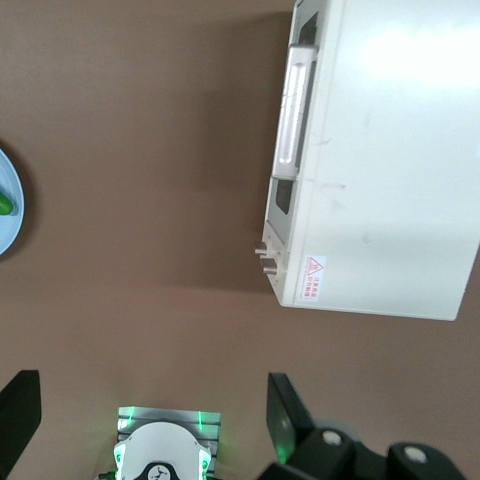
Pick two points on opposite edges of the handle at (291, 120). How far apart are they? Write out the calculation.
Actual size ≈ 13.1 cm
Edge pixels: (282, 178), (303, 45)
Size in pixels = sqrt((303 - 282)^2 + (178 - 45)^2) = 135 px
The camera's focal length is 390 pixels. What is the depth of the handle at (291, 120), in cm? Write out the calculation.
Depth = focal length * actual size / size in pixels = 390 * 13.1 / 135 = 37.8 cm
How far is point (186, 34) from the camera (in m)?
0.544
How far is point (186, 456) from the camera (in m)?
0.686
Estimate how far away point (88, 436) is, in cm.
75.1
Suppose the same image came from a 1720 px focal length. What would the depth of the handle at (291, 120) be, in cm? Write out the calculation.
Depth = focal length * actual size / size in pixels = 1720 * 13.1 / 135 = 166.9 cm
